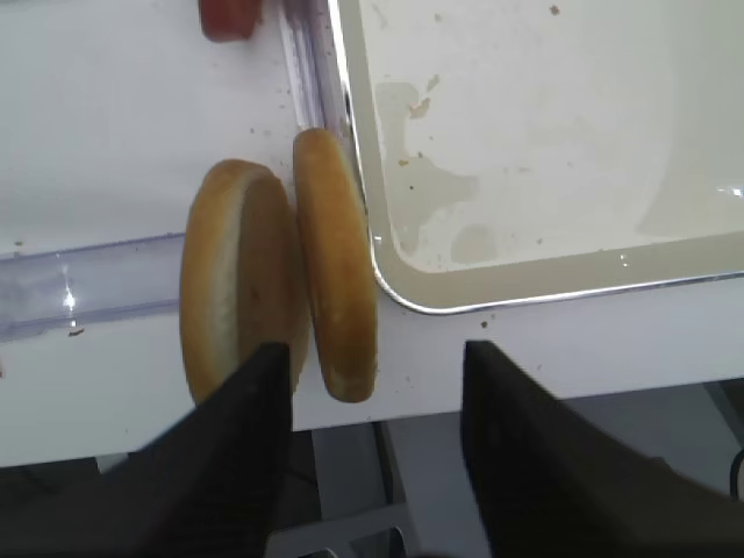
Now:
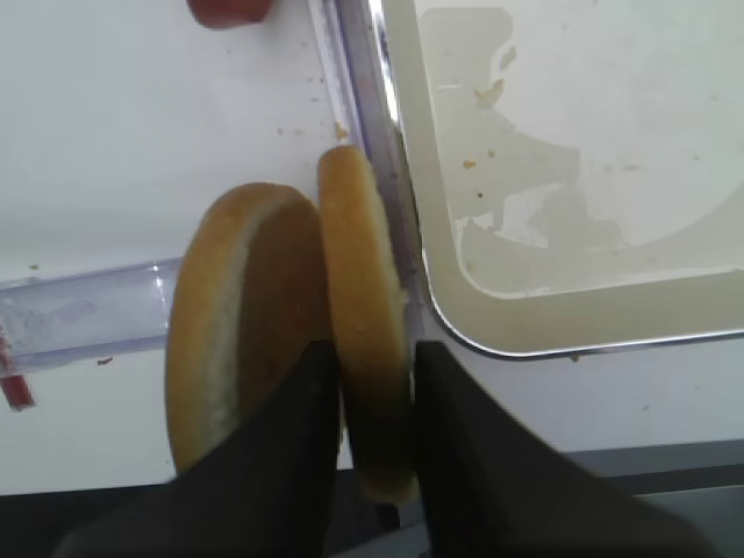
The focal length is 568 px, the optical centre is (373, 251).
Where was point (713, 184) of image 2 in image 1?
[581, 184]
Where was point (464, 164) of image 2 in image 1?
[399, 162]
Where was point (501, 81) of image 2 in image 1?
[428, 100]
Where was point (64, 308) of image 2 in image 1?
[43, 281]
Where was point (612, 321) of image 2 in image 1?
[510, 287]
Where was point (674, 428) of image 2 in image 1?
[561, 383]
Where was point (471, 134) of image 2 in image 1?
[405, 139]
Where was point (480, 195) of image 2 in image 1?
[411, 188]
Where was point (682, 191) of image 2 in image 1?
[560, 189]
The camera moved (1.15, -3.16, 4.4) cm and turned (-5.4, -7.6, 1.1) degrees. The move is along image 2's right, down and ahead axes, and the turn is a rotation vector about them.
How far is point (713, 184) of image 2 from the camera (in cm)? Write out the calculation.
Match in image 1: (581, 184)
Lens distortion: small
Corrected for the turn = (581, 184) rotated by (5.4, 7.6, -1.1) degrees = (674, 118)
Parallax in y = 118 - 184 = -66 px
Pixels from centre = 118 - 251 = -133 px
Depth = (focal length * move down - pixels from centre * move ahead) / parallax = (568 * (-3.16) - (-133) * 4.4) / (-66) = (-1794.88 - (-585.2)) / (-66) = -1209.68 / (-66) = 18.3 cm
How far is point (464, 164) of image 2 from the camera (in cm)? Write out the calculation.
Match in image 1: (399, 162)
Lens distortion: small
Corrected for the turn = (399, 162) rotated by (5.4, 7.6, -1.1) degrees = (474, 103)
Parallax in y = 103 - 164 = -61 px
Pixels from centre = 103 - 251 = -148 px
Depth = (focal length * move down - pixels from centre * move ahead) / parallax = (568 * (-3.16) - (-148) * 4.4) / (-61) = (-1794.88 - (-651.2)) / (-61) = -1143.68 / (-61) = 18.7 cm
